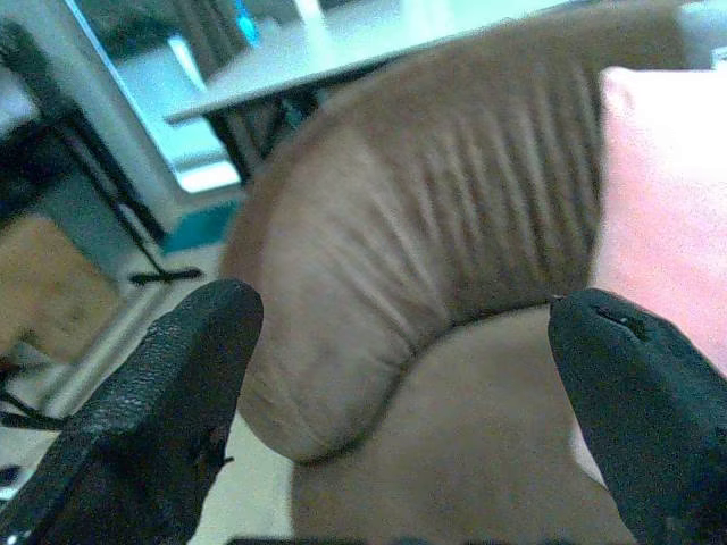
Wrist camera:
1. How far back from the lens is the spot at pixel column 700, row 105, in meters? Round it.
I'd estimate 0.35 m.
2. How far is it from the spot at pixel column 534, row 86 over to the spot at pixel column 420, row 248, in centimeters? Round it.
About 26 cm apart.
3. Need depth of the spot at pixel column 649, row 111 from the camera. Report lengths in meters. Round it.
Close to 0.37 m.
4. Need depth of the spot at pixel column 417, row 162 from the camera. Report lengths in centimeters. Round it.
63 cm.
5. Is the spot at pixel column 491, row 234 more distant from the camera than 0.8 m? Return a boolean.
false
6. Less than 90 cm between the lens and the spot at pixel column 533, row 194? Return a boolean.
true
